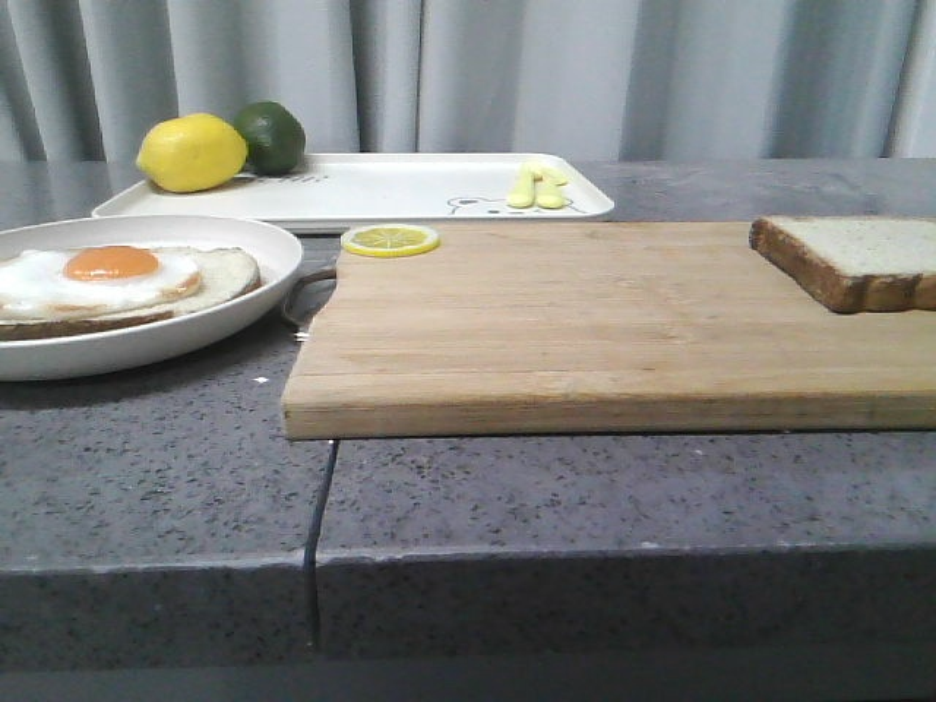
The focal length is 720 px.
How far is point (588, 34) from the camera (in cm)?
77.4
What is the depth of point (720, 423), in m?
0.262
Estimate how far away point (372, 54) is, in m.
0.782
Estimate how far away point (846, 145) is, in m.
0.808
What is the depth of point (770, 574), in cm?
21.3
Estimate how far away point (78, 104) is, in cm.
85.4
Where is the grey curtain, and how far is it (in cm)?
(82, 81), 85.2 cm
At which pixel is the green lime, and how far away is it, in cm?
(274, 133), 65.6 cm
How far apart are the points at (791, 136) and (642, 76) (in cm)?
23.0
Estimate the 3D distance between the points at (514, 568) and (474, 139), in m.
0.682
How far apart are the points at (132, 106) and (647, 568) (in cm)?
78.5
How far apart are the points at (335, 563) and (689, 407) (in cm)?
13.5
